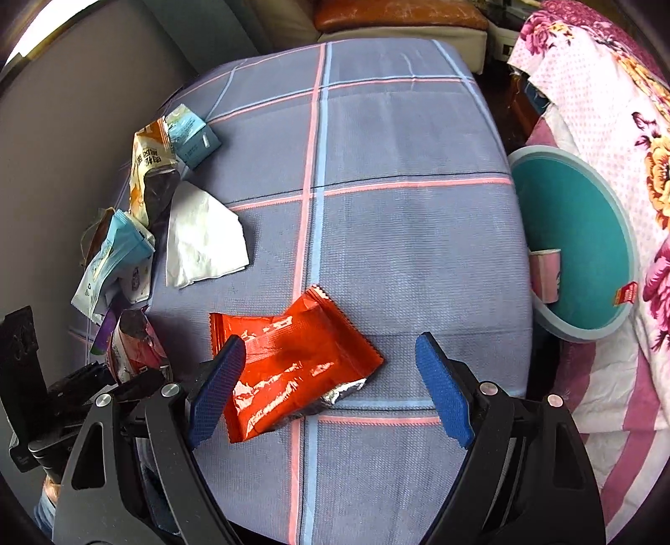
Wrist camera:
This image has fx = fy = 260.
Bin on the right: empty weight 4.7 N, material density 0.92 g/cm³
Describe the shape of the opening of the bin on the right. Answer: The bin's opening is round.
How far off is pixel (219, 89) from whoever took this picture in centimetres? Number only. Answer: 32
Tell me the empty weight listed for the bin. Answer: The bin's listed empty weight is 4.7 N.
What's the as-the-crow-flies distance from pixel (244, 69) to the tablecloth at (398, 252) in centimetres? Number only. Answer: 42
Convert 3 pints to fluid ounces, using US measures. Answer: Three US pints equal 48 US fluid ounces.
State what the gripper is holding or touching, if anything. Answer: The gripper isn't holding anything; its jaws are open with the blue pads apart.
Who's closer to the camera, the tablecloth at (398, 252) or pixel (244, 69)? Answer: tablecloth at (398, 252)
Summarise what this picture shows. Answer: An open gripper reaches over a blue checked cloth with a shiny red packet and several crumpled wrappers and tissues on it, beside a teal-lined bin and floral bedding.
